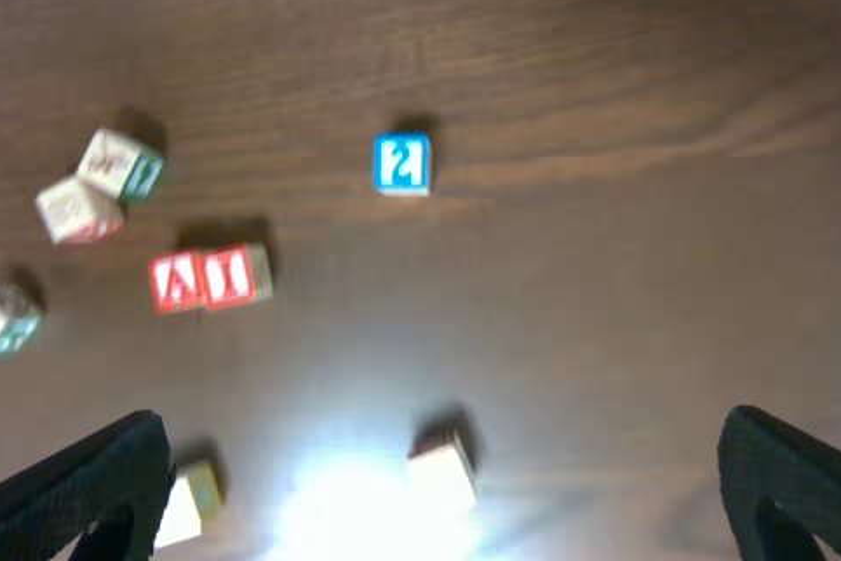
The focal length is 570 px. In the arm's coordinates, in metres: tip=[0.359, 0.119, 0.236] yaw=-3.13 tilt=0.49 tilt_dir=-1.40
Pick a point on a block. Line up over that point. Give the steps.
Block: at (121, 166)
Going straight down, the gripper lands at: (471, 323)
Error right in the picture ≈ -0.204 m
Error up in the picture ≈ 0.091 m
Picture right, in the arm's axes = (cos(yaw), sin(yaw)) = (cos(-3.13), sin(-3.13)) = (-1.000, -0.012)
Picture up, in the arm's axes = (-sin(yaw), cos(yaw)) = (0.012, -1.000)
Move = error right × picture right + error up × picture up = -0.204 × (-1.000, -0.012) + 0.091 × (0.012, -1.000) = (0.205, -0.089) m
Target = tip + move = (0.359, 0.119) + (0.205, -0.089) = (0.564, 0.030) m
Distance to move = √(0.205² + (-0.089)²) = 0.223 m
Already lined up (within 0.02 m)? 0.223 ≥ 0.02, so no
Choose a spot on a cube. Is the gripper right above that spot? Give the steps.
Cube: at (82, 215)
Going straight down, the gripper lands at: (471, 323)
Error right in the picture ≈ -0.228 m
Error up in the picture ≈ 0.063 m
Picture right, in the arm's axes = (cos(yaw), sin(yaw)) = (cos(-3.13), sin(-3.13)) = (-1.000, -0.012)
Picture up, in the arm's axes = (-sin(yaw), cos(yaw)) = (0.012, -1.000)
Move = error right × picture right + error up × picture up = -0.228 × (-1.000, -0.012) + 0.063 × (0.012, -1.000) = (0.229, -0.060) m
Target = tip + move = (0.359, 0.119) + (0.229, -0.060) = (0.588, 0.059) m
Distance to move = √(0.229² + (-0.060)²) = 0.237 m
Lined up (within 0.02 m)? 0.237 ≥ 0.02, so no
